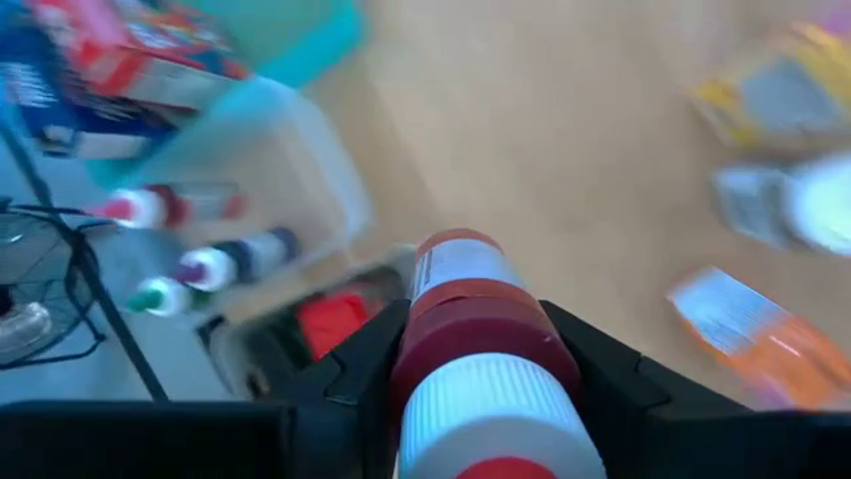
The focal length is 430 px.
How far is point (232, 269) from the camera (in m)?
0.30
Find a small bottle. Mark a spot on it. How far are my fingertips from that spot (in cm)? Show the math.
Where the fingertips would meet: pixel (469, 319), depth ≈ 11.0 cm
Small bottle: pixel (234, 261), depth ≈ 30.5 cm
Forward = object depth - fingertip depth = 30.5 - 11.0 = 19.5 cm
Right of the fingertips ≈ -14.8 cm
Down from the fingertips ≈ -0.7 cm
Total distance = √(forward² + right² + down²) = √(19.5² + (-14.8)² + (-0.7)²) = 24.5 cm
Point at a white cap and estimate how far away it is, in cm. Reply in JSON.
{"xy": [488, 410], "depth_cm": 5.7}
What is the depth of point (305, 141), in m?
0.36
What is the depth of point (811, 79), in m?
0.17
